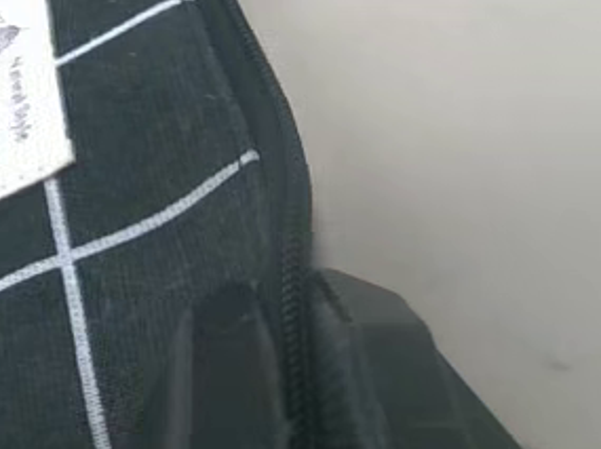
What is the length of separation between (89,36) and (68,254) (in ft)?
0.147

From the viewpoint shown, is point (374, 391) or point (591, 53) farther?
point (591, 53)

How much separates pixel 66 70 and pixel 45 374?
5.7cm

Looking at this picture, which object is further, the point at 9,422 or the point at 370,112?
the point at 370,112

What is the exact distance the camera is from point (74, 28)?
14.7 centimetres

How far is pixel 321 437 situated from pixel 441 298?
4.4 cm

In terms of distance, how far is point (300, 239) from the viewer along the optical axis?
106mm

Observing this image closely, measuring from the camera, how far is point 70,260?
0.386 feet

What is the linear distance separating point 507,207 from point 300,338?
0.143 ft

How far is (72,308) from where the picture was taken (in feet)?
0.369

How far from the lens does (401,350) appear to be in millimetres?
78

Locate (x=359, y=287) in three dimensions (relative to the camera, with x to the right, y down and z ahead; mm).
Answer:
(6, 7, 95)

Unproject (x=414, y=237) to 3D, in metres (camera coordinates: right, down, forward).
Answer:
(0.016, 0.002, 0.121)

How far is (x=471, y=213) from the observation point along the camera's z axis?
0.121m

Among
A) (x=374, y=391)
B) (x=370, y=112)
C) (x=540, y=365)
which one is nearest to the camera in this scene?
(x=374, y=391)

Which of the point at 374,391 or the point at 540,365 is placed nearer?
the point at 374,391

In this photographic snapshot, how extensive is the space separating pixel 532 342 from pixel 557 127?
34 mm

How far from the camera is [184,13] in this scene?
0.138m

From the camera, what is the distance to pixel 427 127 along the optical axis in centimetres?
13.1

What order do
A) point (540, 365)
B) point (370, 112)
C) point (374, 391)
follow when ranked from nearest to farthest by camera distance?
point (374, 391) → point (540, 365) → point (370, 112)

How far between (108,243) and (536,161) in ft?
0.203

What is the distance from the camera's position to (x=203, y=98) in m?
0.125

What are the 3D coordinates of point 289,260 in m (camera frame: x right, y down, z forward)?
(-0.001, 0.004, 0.103)
